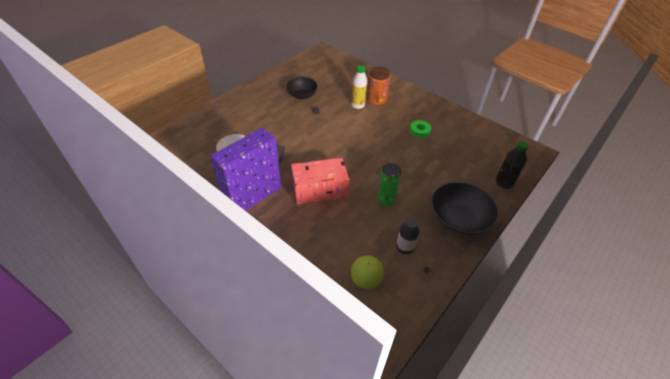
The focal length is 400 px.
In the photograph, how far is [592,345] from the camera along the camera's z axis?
1.69 metres

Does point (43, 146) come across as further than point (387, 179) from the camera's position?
Yes

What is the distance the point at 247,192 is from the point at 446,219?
1.880 ft

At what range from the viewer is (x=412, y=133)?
1.42 m

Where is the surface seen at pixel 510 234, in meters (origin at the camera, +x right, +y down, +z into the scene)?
(0.892, 0.232, 2.056)

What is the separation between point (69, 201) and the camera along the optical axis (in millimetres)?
2124

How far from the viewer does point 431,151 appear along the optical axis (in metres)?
1.36

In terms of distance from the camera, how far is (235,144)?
106.2 centimetres

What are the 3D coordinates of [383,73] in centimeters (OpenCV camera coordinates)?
(17.4, -41.5, 144.6)

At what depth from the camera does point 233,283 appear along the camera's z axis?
67.2cm

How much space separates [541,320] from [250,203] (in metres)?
1.39

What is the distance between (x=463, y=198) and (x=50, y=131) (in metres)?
1.18

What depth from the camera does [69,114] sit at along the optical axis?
2.590 ft

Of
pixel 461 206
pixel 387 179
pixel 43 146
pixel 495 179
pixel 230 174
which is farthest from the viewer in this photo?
pixel 43 146

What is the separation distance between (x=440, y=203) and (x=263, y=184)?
0.52 m

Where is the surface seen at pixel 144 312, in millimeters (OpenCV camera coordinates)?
(-815, 527, 1730)

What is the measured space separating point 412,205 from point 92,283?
150.5 centimetres

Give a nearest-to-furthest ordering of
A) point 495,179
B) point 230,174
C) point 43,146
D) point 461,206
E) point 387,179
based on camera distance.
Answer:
point 230,174 → point 387,179 → point 461,206 → point 495,179 → point 43,146

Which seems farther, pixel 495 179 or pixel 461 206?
pixel 495 179

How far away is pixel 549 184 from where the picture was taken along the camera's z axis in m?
2.30

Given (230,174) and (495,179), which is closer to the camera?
(230,174)

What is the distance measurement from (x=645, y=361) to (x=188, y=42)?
8.265 ft

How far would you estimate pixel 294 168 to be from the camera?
1178mm
